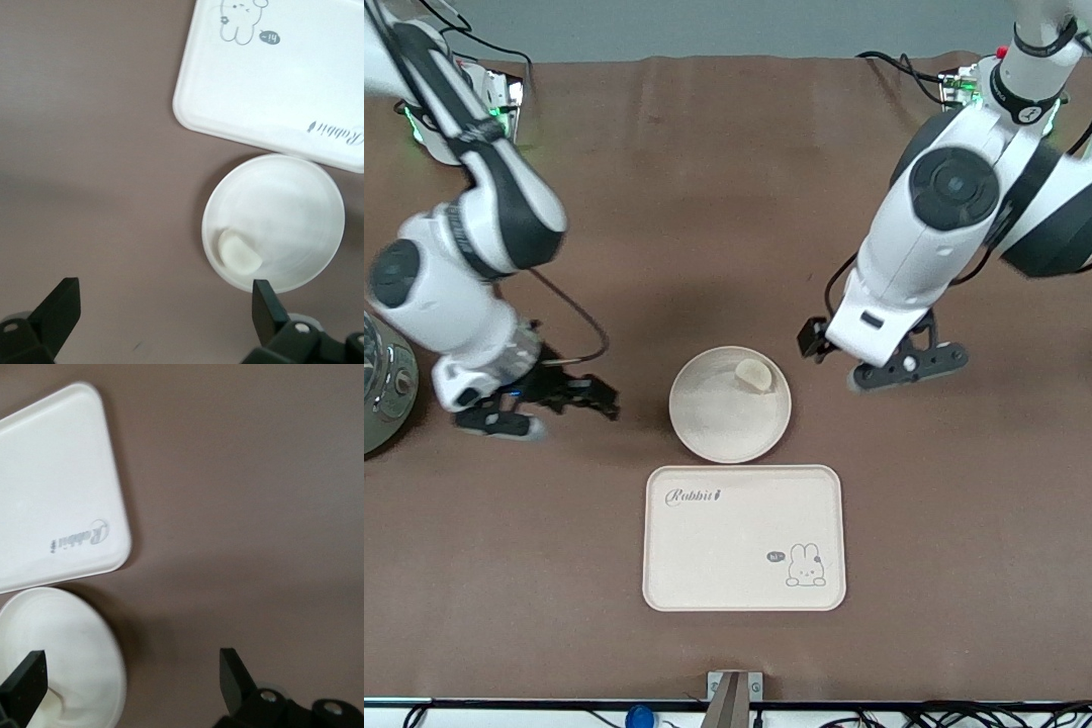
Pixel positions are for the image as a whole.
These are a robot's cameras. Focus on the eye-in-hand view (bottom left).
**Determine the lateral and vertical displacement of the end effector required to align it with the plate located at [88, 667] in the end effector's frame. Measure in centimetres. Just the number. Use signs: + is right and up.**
(-6.2, -10.2)

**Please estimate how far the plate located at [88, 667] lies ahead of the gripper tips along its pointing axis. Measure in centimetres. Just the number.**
16.8

